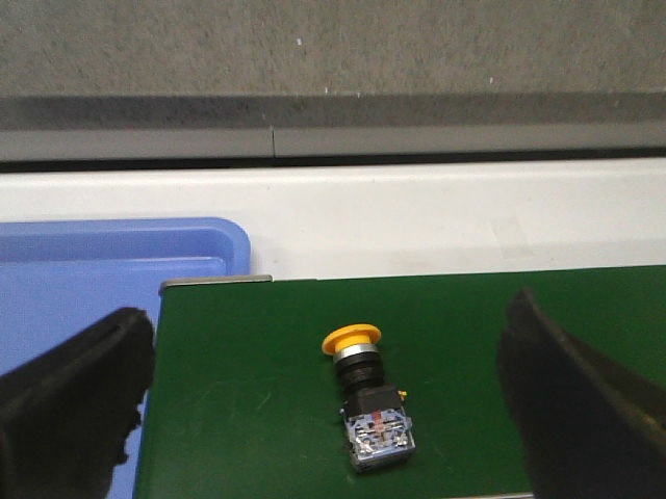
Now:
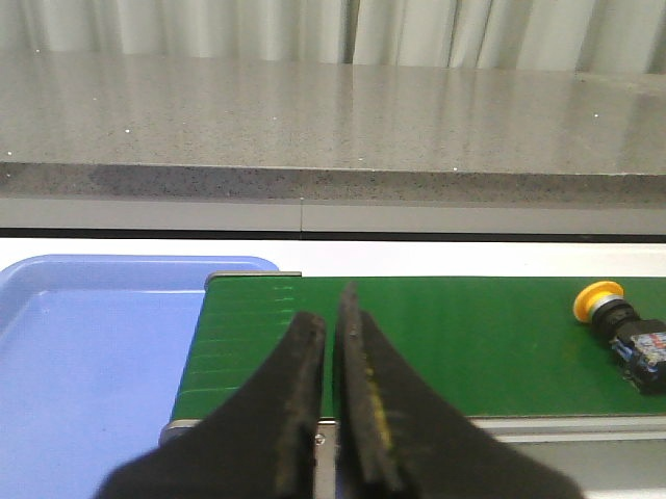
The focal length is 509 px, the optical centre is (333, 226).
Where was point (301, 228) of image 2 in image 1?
[272, 154]
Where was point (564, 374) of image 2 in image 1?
hidden
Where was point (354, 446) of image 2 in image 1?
on the gripper
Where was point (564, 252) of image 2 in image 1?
[576, 177]
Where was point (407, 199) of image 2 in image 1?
[399, 123]
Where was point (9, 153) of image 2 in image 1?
out of view
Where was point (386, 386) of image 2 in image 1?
on the gripper
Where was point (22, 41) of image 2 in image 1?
out of view
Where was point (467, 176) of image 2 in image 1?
[475, 97]
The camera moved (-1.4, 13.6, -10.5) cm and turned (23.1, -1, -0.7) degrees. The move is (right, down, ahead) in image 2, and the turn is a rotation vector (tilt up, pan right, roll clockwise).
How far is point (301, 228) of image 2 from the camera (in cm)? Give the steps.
In image 1: (272, 154)
Lens distortion: small
With the camera's turn undone = (272, 154) rotated by (-23.1, 1, 0.7) degrees = (279, 362)
Parallax in y = 362 - 228 = 134 px
Pixels from centre = 362 - 226 = 136 px
Depth = (focal length * move down - pixels from centre * move ahead) / parallax = (509 * 13.6 - 136 * (-10.5)) / 134 = (6922.4 - (-1428)) / 134 = 8350.4 / 134 = 62.3 cm
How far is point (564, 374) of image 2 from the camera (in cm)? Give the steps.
In image 1: hidden, so can't triangulate
Depth by eye ~ 33.7 cm
